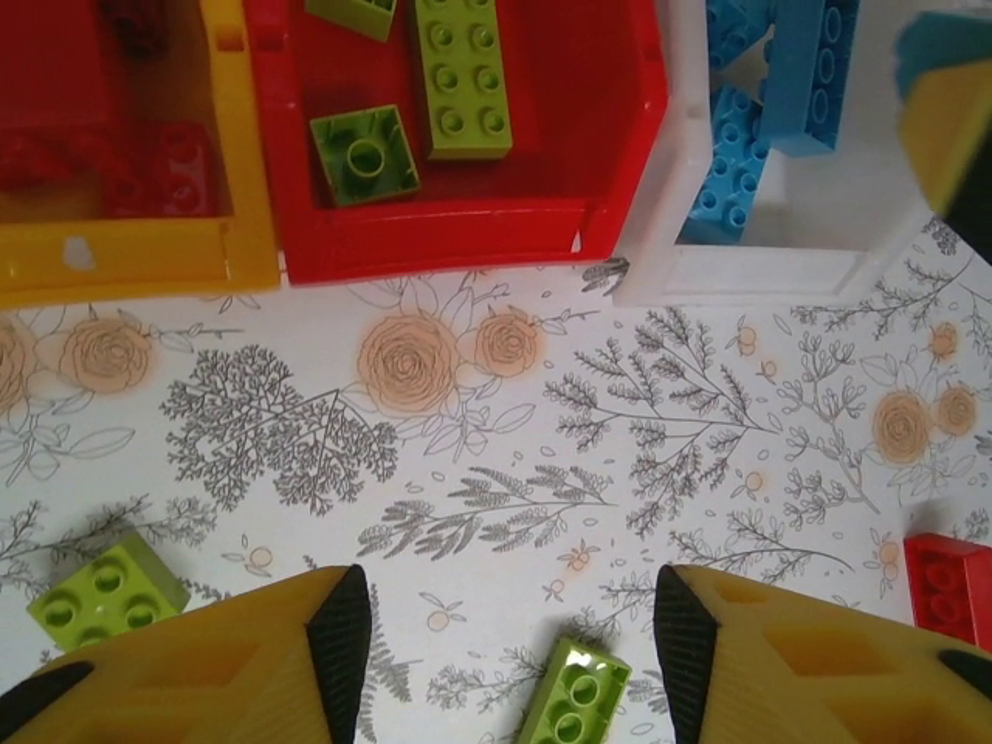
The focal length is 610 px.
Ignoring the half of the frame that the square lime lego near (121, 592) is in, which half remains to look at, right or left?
right
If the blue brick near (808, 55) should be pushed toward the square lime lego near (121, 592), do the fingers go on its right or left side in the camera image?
right
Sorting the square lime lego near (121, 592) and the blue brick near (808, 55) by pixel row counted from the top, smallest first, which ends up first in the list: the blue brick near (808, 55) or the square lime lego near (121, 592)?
the blue brick
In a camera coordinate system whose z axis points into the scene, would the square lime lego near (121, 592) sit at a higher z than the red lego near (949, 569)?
no
